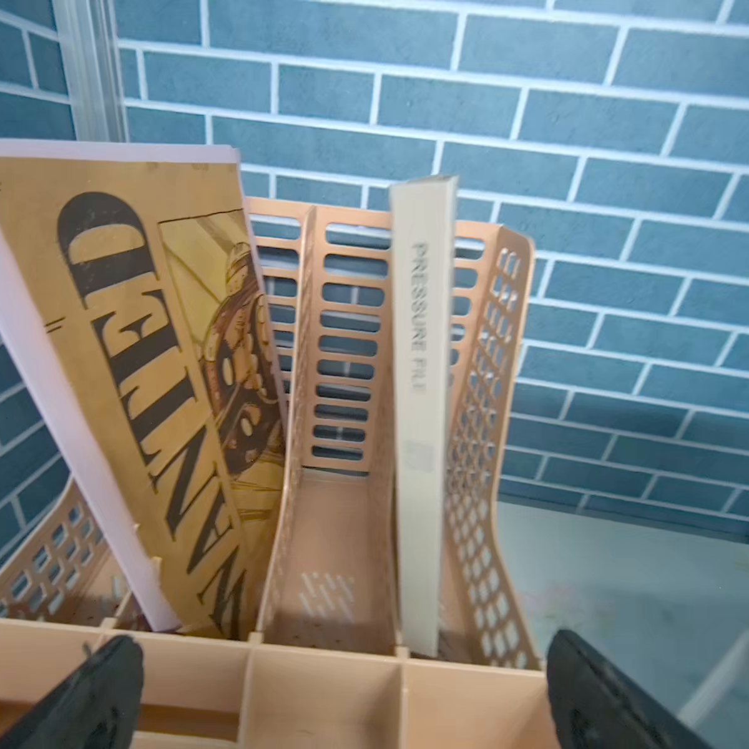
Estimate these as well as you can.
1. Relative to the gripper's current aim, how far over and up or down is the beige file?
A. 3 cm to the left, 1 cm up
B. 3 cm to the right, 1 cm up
B
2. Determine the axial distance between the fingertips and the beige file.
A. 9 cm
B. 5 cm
A
